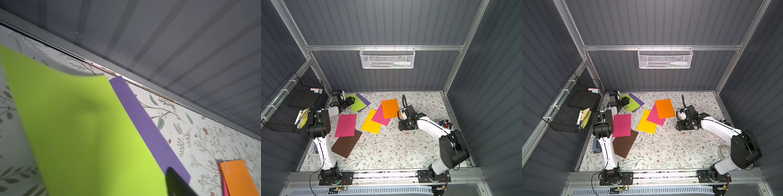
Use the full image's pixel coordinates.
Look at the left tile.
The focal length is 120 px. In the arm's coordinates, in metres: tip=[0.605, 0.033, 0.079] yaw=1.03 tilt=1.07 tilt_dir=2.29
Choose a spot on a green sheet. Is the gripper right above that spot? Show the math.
Green sheet: pixel (81, 128)
Spot straight below the gripper: (98, 174)
Gap right in the image: about -0.027 m
Gap up in the image: about 0.048 m
Image right, in the arm's axes = (cos(yaw), sin(yaw)) = (cos(1.03), sin(1.03)) = (0.515, 0.857)
Image up, in the arm's axes = (-sin(yaw), cos(yaw)) = (-0.857, 0.515)
Move = gap right * image right + gap up * image up = -0.027 * (0.515, 0.857) + 0.048 * (-0.857, 0.515) = (-0.055, 0.002) m
Target = tip + move = (0.605, 0.033) + (-0.055, 0.002) = (0.550, 0.035) m
Distance to move = sqrt((-0.055)^2 + 0.002^2) = 0.055 m
Lined up (within 0.02 m)? 0.055 >= 0.02, so no
